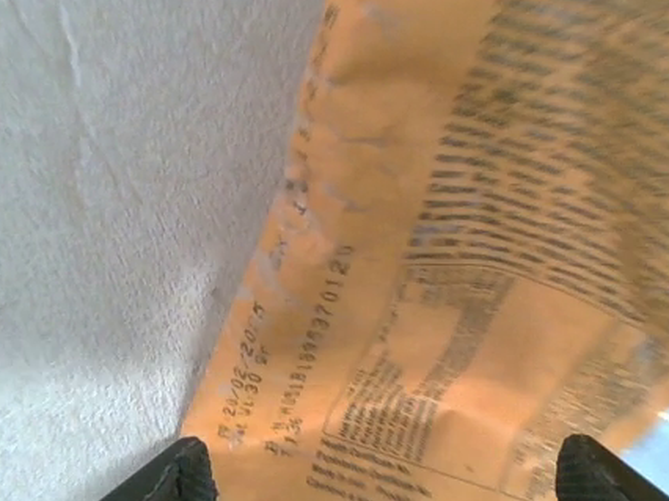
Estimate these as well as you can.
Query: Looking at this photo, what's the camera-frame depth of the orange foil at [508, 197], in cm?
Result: 8.7 centimeters.
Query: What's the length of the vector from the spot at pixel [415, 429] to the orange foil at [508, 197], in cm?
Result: 4.1 centimeters.
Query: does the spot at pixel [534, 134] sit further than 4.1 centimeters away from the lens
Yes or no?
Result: Yes.
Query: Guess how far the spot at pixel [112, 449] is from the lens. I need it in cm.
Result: 11.9 centimeters.
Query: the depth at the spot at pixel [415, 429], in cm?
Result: 10.0 centimeters.
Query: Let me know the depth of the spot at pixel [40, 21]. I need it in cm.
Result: 9.3 centimeters.
